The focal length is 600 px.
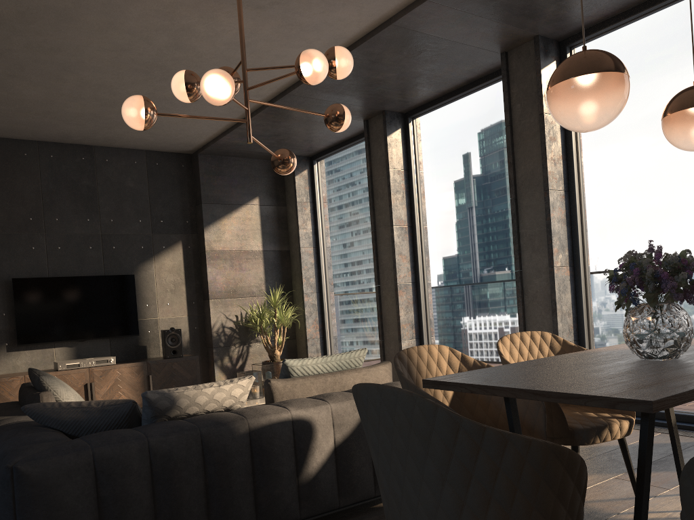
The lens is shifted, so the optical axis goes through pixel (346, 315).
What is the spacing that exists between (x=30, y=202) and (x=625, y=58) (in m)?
5.91

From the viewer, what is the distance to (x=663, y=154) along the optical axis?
13.8 feet

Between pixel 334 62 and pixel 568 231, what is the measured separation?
2370 mm

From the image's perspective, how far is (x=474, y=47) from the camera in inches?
189

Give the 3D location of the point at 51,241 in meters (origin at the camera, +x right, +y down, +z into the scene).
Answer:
(-3.25, -0.81, 6.60)

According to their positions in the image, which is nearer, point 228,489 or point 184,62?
point 228,489

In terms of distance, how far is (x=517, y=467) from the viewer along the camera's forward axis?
1.34 meters

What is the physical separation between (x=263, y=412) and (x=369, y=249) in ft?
15.2

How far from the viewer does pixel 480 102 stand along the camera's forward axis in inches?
218

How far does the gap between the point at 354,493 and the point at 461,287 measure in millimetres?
3450

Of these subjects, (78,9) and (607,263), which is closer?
(78,9)

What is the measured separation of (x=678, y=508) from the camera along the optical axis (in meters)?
2.71

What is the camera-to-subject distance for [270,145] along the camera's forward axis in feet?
23.7

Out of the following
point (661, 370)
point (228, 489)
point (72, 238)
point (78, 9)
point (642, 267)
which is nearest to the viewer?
point (661, 370)

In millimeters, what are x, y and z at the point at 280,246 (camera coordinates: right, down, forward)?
(-885, -912, 8017)

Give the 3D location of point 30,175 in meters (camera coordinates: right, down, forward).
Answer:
(-3.43, -1.52, 6.50)

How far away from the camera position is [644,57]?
4279 millimetres

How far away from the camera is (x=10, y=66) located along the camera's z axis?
4640 mm

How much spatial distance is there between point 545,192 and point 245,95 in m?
2.44

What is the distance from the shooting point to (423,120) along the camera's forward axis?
243 inches

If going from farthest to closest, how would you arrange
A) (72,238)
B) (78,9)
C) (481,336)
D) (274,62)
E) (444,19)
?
(72,238) > (481,336) > (274,62) > (444,19) > (78,9)

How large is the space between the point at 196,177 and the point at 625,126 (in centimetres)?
501

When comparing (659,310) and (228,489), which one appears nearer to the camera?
(659,310)
